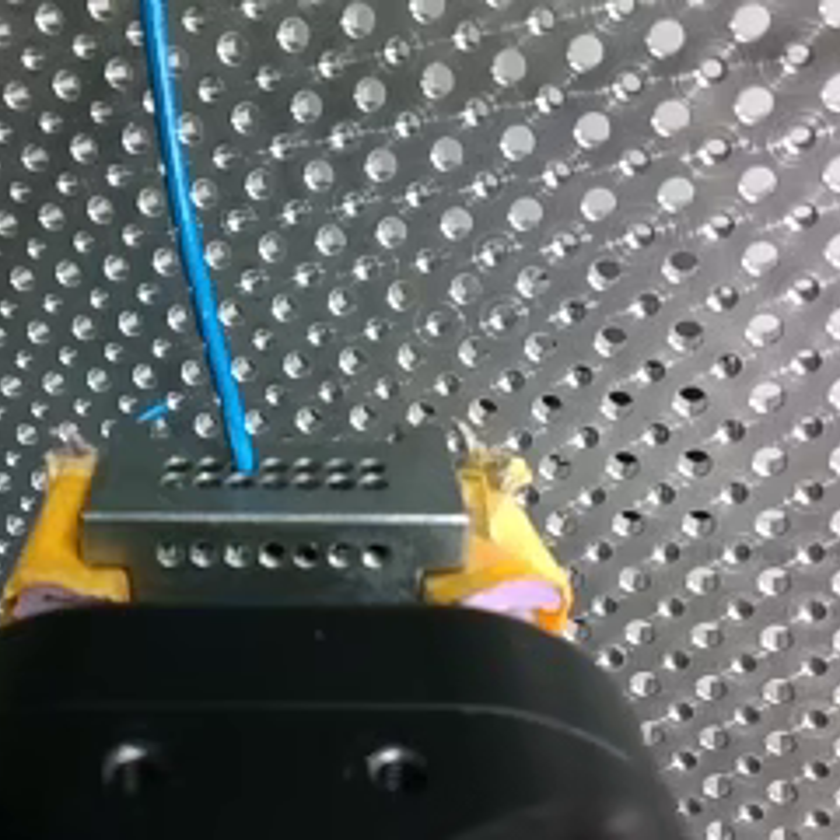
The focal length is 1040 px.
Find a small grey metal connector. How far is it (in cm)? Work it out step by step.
Pixel: (271, 491)
Opposite edges: (86, 509), (464, 522)
Apparent size = √((464 - 86)² + (522 - 509)²) = 378 px
True size ≈ 4.0 cm
Distance from the camera = focal length × true size / apparent size = 1040 × 4.0 / 378 = 11.0 cm
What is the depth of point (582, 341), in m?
0.31
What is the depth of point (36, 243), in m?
0.37
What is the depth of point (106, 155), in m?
0.34
